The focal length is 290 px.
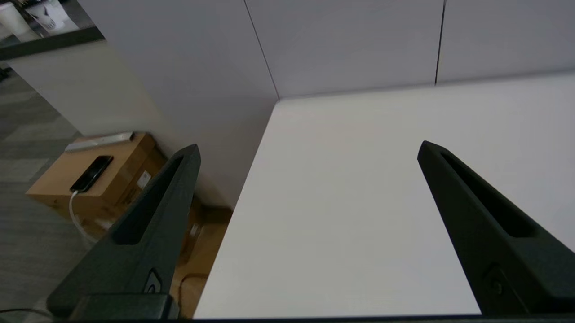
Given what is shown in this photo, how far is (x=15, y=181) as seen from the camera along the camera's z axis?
2408mm

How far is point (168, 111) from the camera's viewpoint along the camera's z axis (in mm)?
957

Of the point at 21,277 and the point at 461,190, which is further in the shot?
the point at 21,277

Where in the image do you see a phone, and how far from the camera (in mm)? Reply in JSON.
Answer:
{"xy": [92, 172], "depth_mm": 1058}

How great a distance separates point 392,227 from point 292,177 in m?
0.225

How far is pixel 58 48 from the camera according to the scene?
912mm

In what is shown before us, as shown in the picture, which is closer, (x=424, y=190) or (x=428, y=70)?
(x=424, y=190)

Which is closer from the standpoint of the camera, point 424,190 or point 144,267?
point 144,267

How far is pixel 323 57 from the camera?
689 mm

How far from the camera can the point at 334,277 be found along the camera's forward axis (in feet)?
1.479

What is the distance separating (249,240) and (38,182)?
110.8 centimetres

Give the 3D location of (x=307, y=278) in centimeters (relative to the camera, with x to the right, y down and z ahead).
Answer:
(2.5, 18.1, 46.0)

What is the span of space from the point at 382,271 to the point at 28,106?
14.916 ft

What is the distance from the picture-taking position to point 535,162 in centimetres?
49.0

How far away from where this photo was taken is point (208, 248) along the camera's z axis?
1.461 metres

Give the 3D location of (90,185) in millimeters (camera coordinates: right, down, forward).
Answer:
(-714, 70, 1020)

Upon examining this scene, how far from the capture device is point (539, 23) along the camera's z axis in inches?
21.41

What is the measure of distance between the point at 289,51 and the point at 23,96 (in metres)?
4.638
